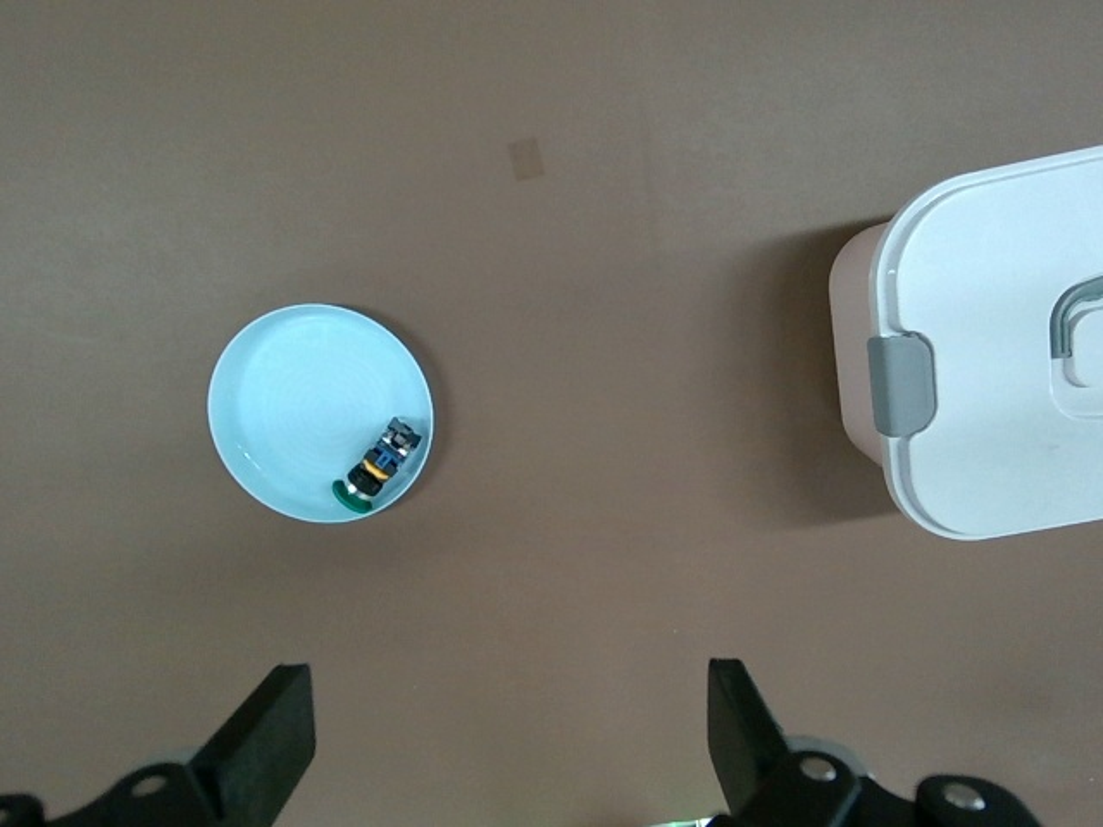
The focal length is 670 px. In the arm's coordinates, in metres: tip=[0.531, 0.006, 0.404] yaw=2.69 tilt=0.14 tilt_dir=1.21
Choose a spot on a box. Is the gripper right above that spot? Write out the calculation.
Box: at (983, 345)
Where the gripper would land: (538, 384)
Gap right in the picture ≈ 0.280 m
Gap up in the picture ≈ 0.047 m
Picture right, in the arm's axes = (cos(yaw), sin(yaw)) = (cos(2.69), sin(2.69)) = (-0.900, 0.436)
Picture up, in the arm's axes = (-sin(yaw), cos(yaw)) = (-0.436, -0.900)
Move = gap right · picture right + gap up · picture up = 0.280 · (-0.900, 0.436) + 0.047 · (-0.436, -0.900) = (-0.272, 0.080) m
Target = tip + move = (0.531, 0.006) + (-0.272, 0.080) = (0.259, 0.086) m
Distance to move = √((-0.272)² + 0.080²) = 0.284 m
Lined up (within 0.02 m)? 0.284 ≥ 0.02, so no
